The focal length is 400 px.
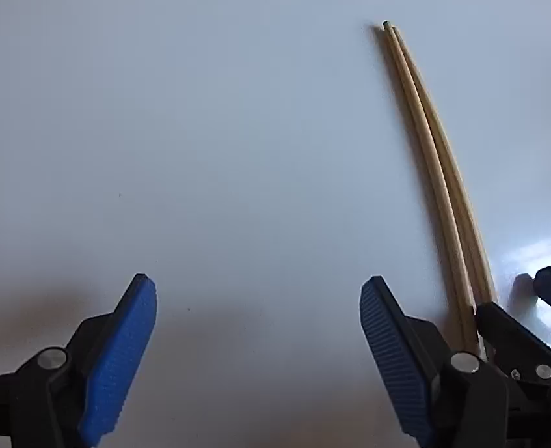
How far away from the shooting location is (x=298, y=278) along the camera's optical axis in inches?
6.44

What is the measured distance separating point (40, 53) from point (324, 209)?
0.566ft

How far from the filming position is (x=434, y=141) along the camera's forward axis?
189mm

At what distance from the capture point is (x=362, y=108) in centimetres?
18.9

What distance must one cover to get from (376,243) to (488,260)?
62mm

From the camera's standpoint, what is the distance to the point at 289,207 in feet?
0.561

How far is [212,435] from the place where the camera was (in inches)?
5.60

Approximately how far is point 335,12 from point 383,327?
0.181 metres

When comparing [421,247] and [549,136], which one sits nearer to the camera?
[421,247]

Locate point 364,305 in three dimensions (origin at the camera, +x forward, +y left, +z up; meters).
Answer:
(0.123, -0.028, -0.026)

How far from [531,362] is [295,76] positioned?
0.170 m

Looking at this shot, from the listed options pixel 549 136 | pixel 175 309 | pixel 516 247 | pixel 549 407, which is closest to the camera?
pixel 549 407

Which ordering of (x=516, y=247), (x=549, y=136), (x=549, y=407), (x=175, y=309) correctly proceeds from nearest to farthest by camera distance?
(x=549, y=407) → (x=175, y=309) → (x=516, y=247) → (x=549, y=136)

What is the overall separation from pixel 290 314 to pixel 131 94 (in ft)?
0.412

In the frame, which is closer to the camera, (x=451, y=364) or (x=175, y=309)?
(x=451, y=364)

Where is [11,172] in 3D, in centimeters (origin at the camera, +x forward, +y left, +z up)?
(15.8, 12.5, 2.2)

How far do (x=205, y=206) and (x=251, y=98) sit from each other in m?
0.058

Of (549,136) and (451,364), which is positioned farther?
(549,136)

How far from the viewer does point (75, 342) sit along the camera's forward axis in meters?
0.086

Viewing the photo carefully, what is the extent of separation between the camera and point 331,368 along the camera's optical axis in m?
0.155

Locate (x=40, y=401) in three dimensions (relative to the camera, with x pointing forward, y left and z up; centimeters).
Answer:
(6.3, 4.6, -3.7)

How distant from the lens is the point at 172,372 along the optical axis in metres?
0.147

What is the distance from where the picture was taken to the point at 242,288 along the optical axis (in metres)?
0.160
